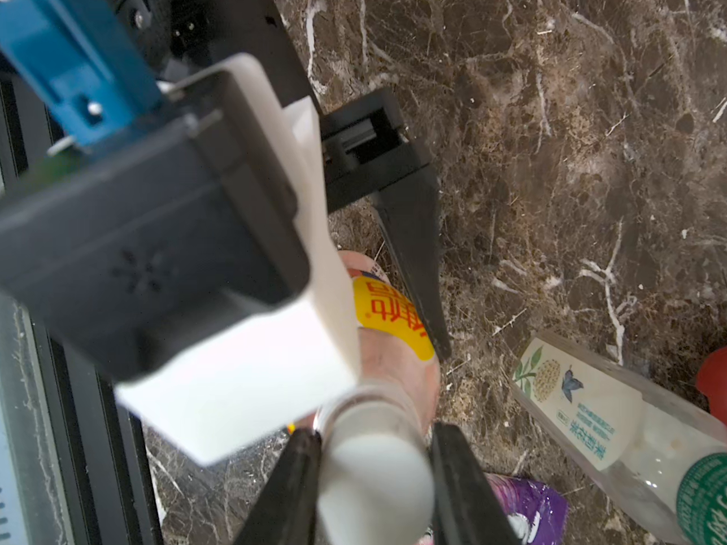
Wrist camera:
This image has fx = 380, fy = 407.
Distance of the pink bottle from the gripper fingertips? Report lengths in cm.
1.0
